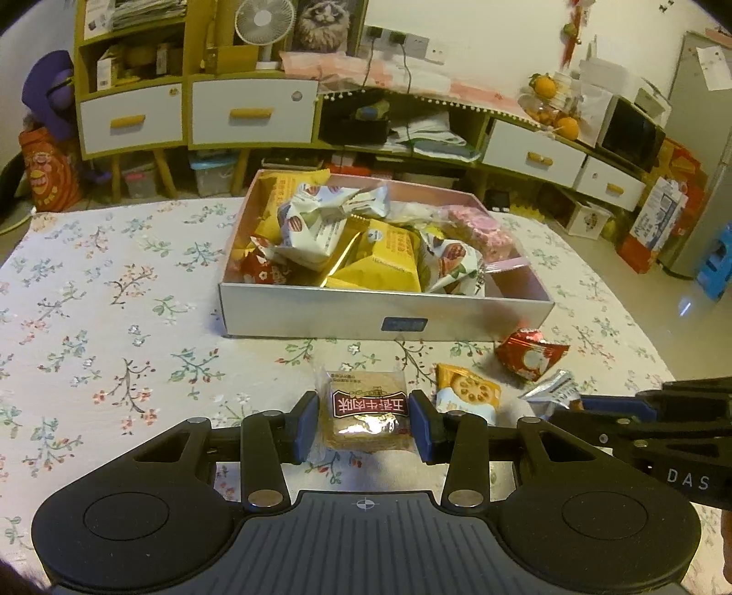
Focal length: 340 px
pixel [381, 437] camera depth:
13.2 centimeters
pixel [651, 244] distance to camera:
112.4 centimeters
larger camera distance pixel [352, 102] or pixel [366, 463]:
Pixel [352, 102]
estimated depth of pixel [620, 438]:
11.5 centimeters
lens-to-pixel [365, 387] distance:
14.5 centimeters
pixel [515, 323] depth from viewpoint:
25.4 centimeters
dist pixel [352, 102] to pixel [515, 323]:
86.1 centimeters
